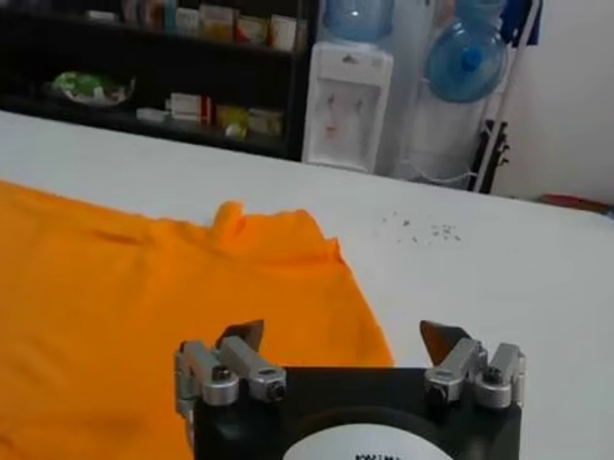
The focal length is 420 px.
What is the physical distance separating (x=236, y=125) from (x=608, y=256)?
1553mm

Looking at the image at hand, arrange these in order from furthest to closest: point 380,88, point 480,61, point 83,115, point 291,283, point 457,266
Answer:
point 83,115, point 380,88, point 480,61, point 457,266, point 291,283

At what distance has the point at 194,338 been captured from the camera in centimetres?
35.1

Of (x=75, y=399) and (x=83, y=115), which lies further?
(x=83, y=115)

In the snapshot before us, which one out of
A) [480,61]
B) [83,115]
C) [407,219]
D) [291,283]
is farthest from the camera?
[83,115]

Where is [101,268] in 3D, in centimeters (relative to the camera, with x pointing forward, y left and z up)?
(41.7, 20.3, -3.8)

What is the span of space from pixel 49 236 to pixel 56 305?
0.400 feet

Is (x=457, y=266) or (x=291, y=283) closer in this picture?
(x=291, y=283)

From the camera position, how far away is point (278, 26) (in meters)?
1.603

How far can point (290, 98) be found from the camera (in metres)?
1.576

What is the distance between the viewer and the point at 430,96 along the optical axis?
5.985ft

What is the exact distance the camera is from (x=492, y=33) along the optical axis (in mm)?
1419

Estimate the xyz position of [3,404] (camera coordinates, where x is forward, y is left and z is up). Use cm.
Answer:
(28.3, 20.3, -11.7)

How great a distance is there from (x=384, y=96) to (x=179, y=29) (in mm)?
935

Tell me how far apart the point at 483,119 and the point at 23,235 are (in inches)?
70.25

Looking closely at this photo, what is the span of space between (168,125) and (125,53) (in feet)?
1.453

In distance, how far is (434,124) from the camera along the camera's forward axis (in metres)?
1.883

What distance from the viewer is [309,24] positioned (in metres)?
1.684

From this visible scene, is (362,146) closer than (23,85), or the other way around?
(362,146)

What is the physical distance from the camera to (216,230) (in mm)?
479

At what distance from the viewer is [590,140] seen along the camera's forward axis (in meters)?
1.785

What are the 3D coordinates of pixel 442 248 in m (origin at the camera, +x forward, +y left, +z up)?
(0.520, -0.172, -0.023)

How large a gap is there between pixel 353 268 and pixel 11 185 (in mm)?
445
